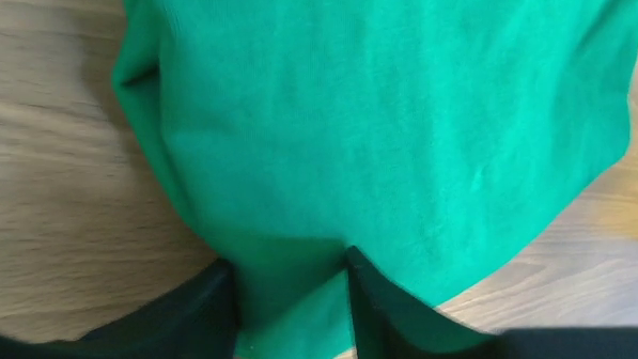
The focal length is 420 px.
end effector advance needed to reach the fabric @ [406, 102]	2 inches
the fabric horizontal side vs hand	right
